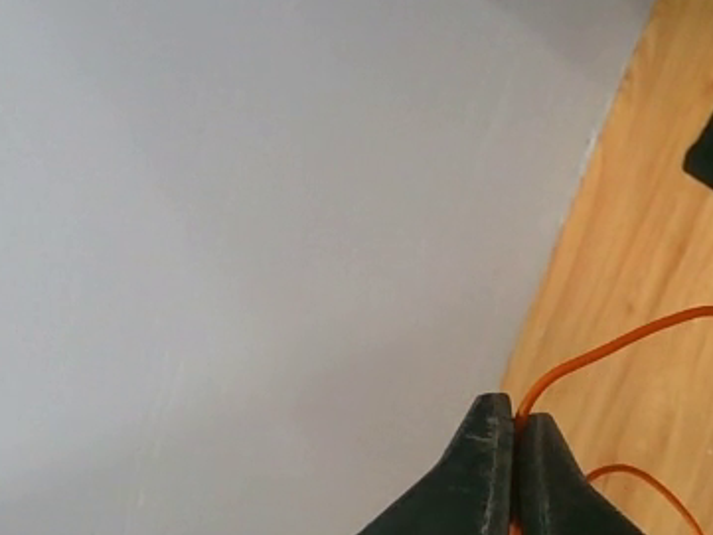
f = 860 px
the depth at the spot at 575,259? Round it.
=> ~59cm
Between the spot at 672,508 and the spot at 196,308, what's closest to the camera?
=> the spot at 672,508
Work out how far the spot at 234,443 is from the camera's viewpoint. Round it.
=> ~58cm
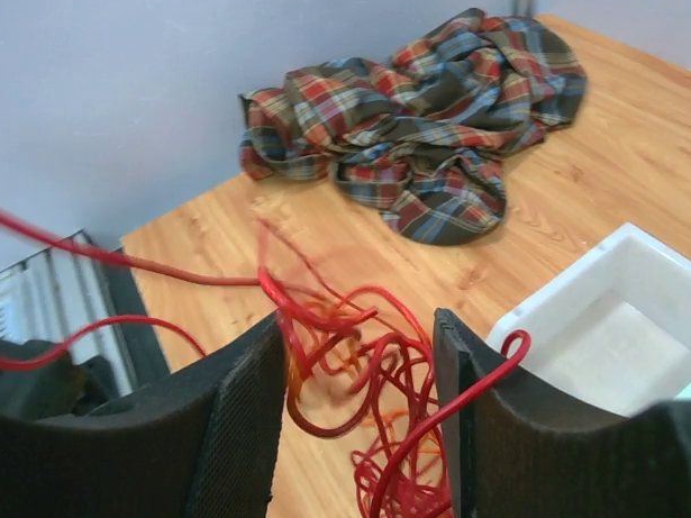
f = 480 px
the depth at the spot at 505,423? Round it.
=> ~6cm
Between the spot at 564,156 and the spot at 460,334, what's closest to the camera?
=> the spot at 460,334
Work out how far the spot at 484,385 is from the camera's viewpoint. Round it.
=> ~8cm
